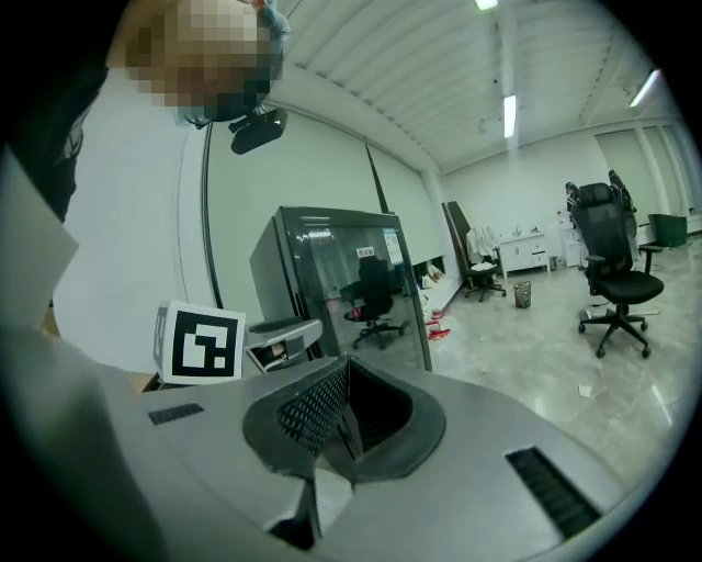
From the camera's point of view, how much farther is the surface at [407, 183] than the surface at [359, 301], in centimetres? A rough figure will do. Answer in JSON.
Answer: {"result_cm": 220}
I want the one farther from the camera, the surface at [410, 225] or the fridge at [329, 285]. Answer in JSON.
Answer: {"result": "surface at [410, 225]"}
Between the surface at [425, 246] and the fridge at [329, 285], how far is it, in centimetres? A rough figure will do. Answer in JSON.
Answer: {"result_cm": 266}
